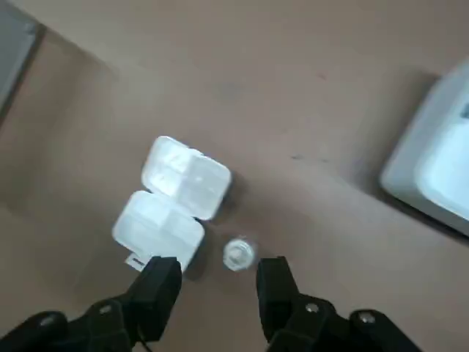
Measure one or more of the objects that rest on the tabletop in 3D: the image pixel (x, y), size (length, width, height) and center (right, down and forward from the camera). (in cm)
white plastic device: [185, 185], [16.1, 11.1, 2.8], [-8.2, 4.1, 36.6] cm

